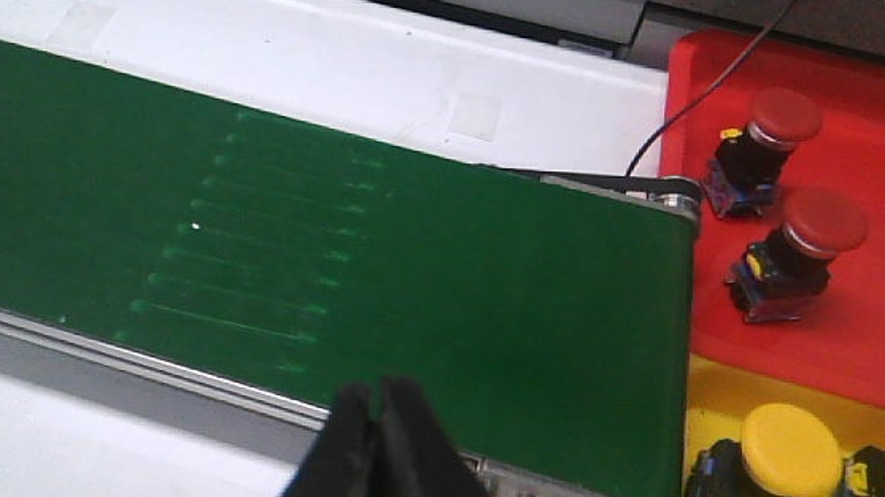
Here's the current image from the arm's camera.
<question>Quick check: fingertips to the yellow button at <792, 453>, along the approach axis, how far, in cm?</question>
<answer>15.7cm.</answer>
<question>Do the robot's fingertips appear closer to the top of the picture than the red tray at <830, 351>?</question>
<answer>No.</answer>
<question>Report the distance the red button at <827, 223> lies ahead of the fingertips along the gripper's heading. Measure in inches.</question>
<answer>9.9in.</answer>
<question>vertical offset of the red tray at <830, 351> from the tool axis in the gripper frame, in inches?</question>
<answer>Down 5.3in.</answer>
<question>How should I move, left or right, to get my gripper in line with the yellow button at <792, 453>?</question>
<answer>Right.</answer>
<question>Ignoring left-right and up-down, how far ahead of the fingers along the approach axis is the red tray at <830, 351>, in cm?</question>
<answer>27.1cm.</answer>
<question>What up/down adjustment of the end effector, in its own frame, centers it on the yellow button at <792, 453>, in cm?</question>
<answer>Down 11.6cm.</answer>
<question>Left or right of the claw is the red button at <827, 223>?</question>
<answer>Right.</answer>
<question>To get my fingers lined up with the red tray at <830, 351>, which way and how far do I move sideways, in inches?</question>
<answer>Right 9.3in.</answer>
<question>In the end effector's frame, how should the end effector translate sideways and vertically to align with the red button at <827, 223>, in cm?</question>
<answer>Right 20.9cm; down 5.6cm.</answer>
